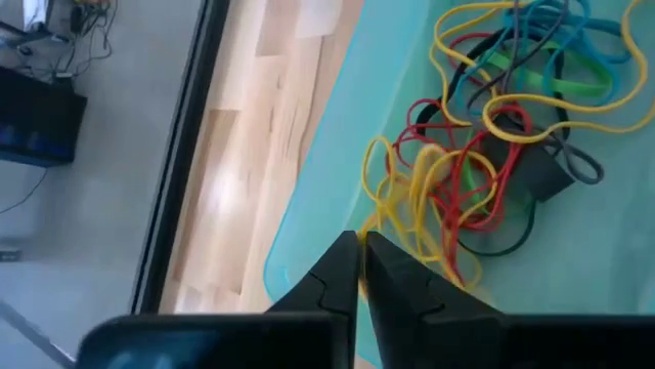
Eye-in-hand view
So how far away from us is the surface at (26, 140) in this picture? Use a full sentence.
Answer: Relative to the camera, the surface at (26, 140) sits at a depth of 183.5 centimetres.
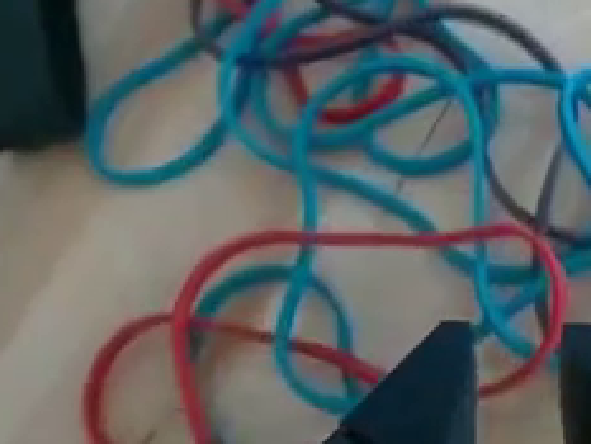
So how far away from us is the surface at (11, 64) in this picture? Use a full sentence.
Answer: Relative to the camera, the surface at (11, 64) sits at a depth of 18.0 centimetres.
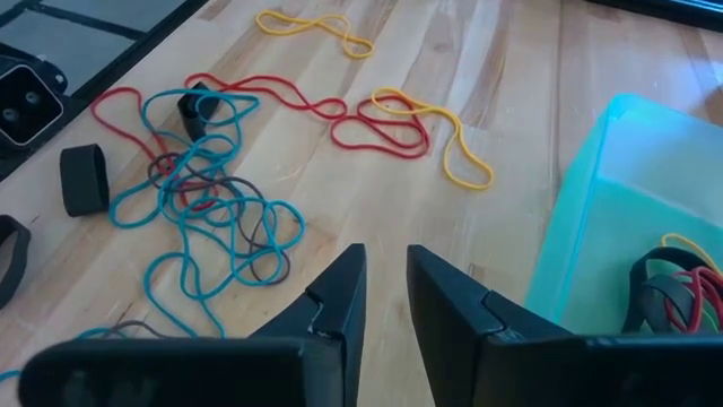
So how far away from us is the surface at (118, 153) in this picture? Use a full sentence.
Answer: Relative to the camera, the surface at (118, 153) sits at a depth of 26.9 centimetres.
